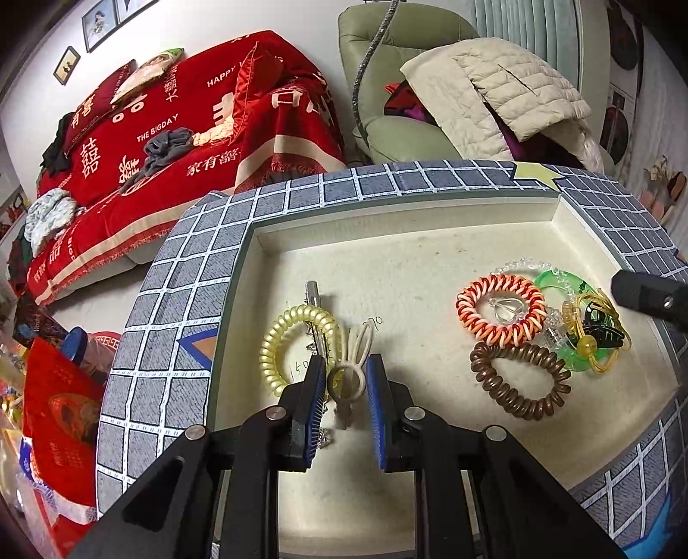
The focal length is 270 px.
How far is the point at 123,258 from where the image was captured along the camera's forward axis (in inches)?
36.70

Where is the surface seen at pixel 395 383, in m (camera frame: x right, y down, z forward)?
(0.020, 0.040, 0.097)

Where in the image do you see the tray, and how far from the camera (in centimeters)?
(386,241), 20.6 centimeters

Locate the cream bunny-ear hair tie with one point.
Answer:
[350, 370]

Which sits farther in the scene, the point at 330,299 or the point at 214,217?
the point at 214,217

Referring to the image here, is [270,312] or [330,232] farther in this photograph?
[330,232]

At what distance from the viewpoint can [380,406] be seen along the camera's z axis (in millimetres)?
81

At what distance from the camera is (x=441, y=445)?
0.198 feet

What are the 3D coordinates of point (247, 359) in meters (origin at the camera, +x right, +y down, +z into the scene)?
(-0.057, 0.046, 0.143)

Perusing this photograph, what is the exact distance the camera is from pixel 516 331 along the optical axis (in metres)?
0.112

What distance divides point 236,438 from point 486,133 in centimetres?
61.5

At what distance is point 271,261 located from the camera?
0.206 meters

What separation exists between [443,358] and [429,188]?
19.0cm

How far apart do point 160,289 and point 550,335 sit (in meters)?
0.307

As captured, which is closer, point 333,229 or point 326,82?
point 333,229

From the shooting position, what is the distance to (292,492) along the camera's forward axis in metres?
0.097

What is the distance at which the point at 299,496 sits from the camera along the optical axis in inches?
3.77

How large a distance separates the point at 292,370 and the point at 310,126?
708mm

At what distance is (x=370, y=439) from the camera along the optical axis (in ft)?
0.367
